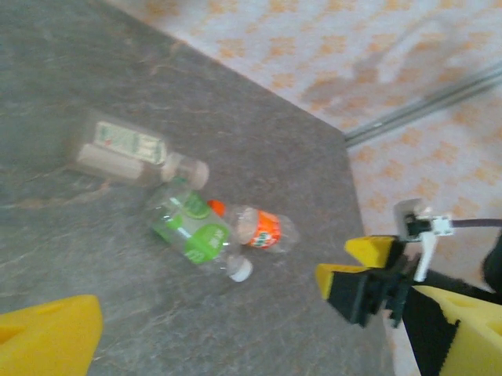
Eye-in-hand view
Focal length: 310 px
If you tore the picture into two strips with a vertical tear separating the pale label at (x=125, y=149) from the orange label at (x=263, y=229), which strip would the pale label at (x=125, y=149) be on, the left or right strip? Left
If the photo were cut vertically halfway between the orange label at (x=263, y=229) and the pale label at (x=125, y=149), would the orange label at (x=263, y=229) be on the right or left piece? Right
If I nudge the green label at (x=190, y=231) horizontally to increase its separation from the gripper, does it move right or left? Left
